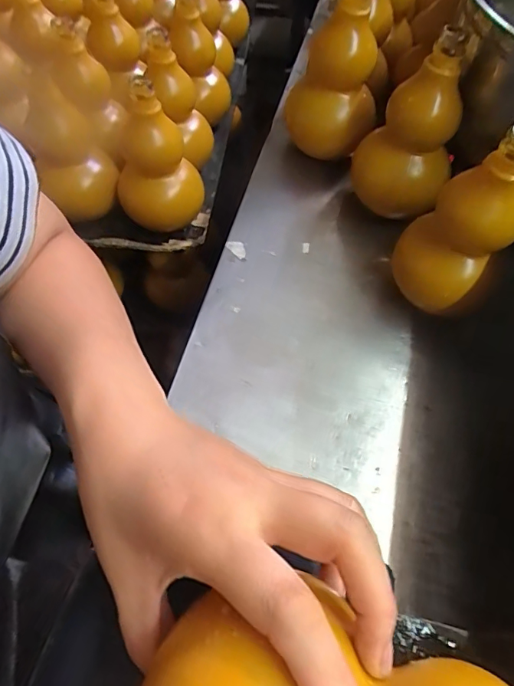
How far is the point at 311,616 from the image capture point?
0.140 m

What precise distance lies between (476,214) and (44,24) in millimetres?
615

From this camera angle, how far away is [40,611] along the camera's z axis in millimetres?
303

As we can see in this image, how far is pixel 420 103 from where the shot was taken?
0.394m

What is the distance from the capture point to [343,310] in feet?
1.496

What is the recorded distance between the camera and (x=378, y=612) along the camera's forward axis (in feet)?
0.504

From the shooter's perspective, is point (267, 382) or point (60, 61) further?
point (60, 61)

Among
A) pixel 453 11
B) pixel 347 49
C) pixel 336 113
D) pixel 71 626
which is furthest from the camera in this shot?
pixel 336 113

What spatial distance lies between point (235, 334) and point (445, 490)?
22.1 cm

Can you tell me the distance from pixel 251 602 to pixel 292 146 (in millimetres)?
509

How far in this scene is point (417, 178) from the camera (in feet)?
1.488

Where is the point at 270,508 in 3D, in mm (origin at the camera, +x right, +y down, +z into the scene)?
(5, 61, 170)

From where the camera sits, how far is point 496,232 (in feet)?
1.147

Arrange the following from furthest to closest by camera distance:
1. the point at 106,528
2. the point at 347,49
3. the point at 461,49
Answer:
the point at 347,49, the point at 461,49, the point at 106,528

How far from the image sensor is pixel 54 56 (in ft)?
1.908

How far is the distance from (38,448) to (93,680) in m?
0.118

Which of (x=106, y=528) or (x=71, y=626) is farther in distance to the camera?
(x=71, y=626)

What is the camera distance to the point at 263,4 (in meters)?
1.240

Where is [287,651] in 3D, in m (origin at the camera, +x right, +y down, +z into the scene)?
(0.009, 0.091, 0.136)

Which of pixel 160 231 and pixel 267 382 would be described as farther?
pixel 160 231

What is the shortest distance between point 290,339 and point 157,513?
0.273 metres

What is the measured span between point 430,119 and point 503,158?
0.115 metres

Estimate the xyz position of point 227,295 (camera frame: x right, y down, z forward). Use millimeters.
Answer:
(-27, -45, 446)
